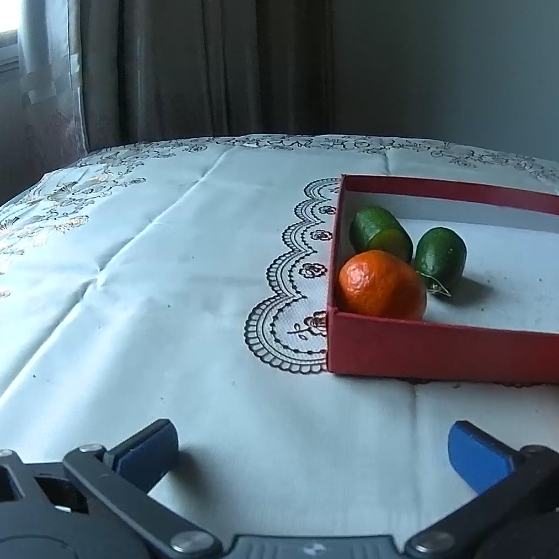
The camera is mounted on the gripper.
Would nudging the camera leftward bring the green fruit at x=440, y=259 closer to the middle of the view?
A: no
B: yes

A: no

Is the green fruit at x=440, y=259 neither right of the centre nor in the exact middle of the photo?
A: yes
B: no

B: no

